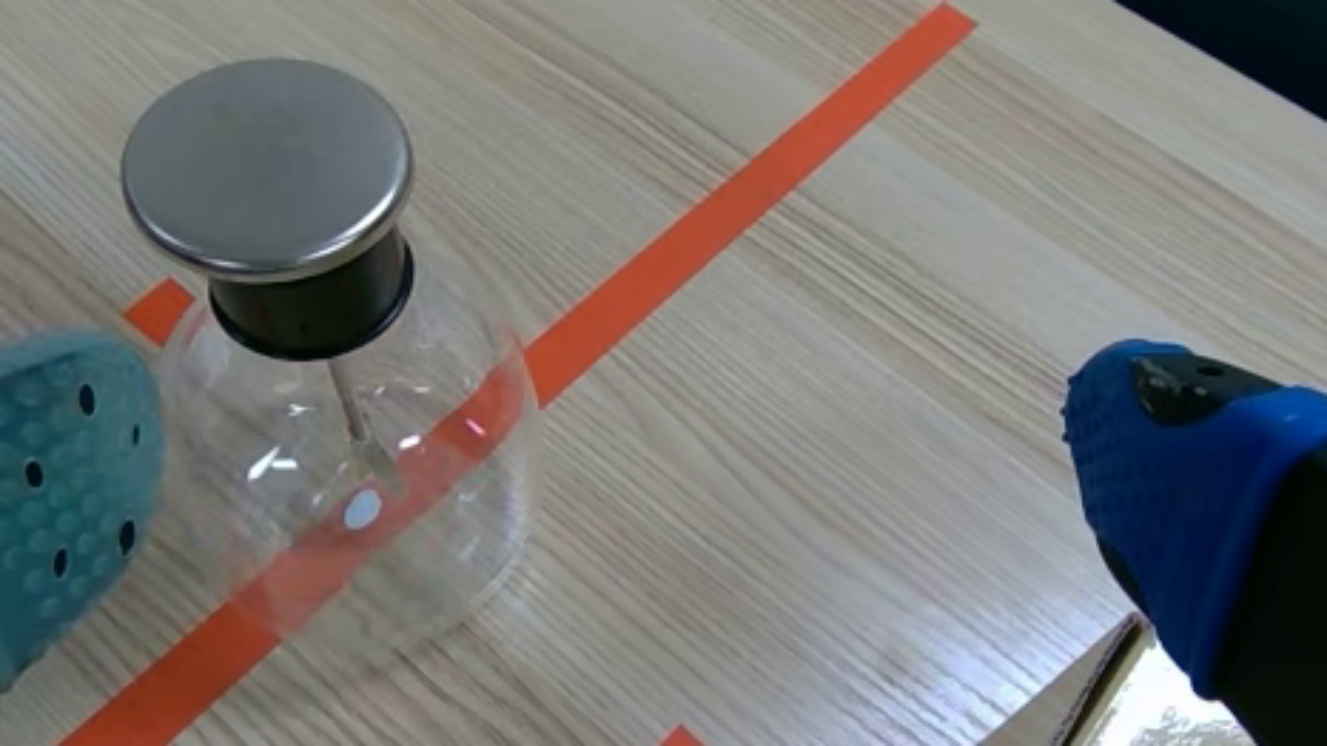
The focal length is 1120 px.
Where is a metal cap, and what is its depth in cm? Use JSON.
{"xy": [266, 172], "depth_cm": 19.5}
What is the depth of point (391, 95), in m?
0.42
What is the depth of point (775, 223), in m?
0.41
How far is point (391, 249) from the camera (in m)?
0.22
